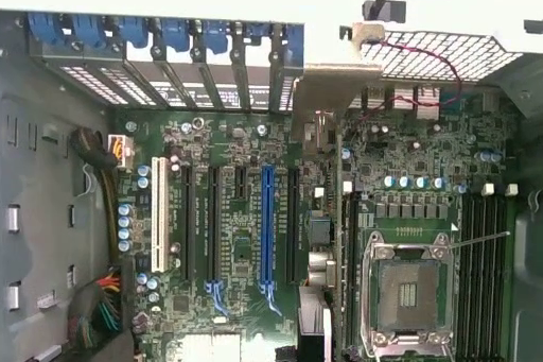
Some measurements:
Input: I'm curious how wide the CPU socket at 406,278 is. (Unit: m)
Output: Just about 0.077 m.
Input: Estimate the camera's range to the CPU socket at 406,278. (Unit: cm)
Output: Somewhere near 34.1 cm.
